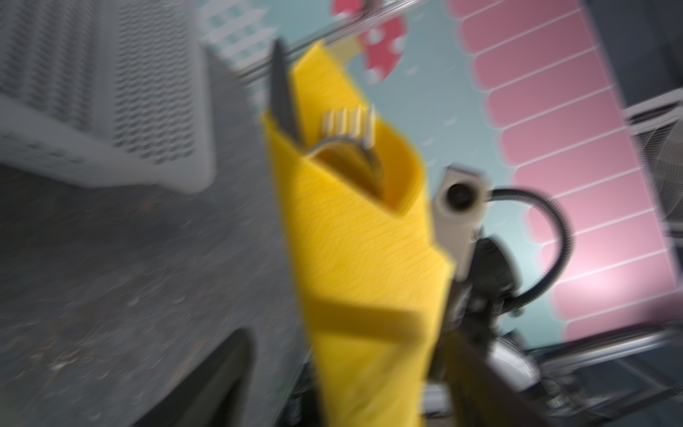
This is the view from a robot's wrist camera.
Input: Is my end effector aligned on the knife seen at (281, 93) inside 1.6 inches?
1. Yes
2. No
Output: 2
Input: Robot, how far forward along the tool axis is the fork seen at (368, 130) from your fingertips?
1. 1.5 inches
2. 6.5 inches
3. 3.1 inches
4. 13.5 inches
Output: 1
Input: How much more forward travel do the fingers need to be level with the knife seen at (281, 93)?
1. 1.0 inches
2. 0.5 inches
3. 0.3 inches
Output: 1
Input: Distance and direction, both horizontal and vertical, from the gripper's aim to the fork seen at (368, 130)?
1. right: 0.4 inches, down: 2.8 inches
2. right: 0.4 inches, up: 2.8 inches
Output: 2
